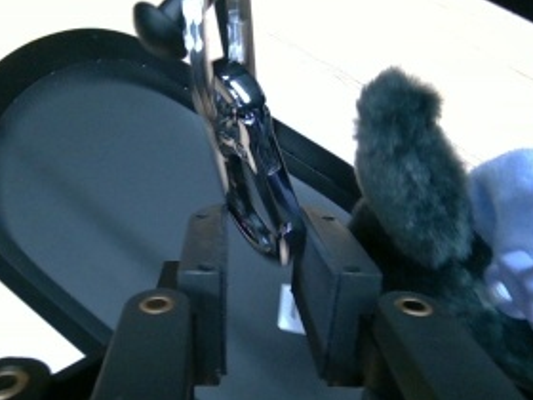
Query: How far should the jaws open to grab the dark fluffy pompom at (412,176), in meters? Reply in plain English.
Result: Around 0.019 m, I'd say.
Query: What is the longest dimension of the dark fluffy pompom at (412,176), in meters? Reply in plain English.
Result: Around 0.040 m long.
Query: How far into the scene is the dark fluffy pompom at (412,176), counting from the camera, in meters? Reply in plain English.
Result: Roughly 0.081 m from the viewpoint.
